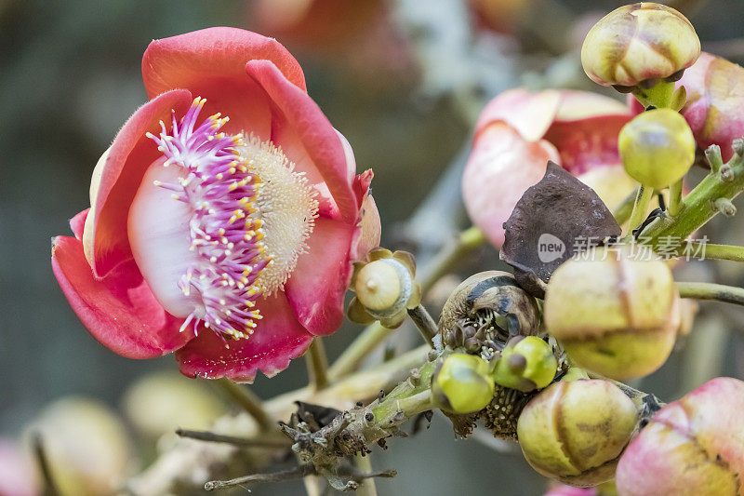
* **sensor-to-flower center distance (inches):** 10.2
* **object width the pink flower at column 219, row 215 (inches):** 2.9
* **viewer distance to the pink petal at column 124, row 180 (inches):** 10.4
* **the flower center measured width (inches):** 1.6
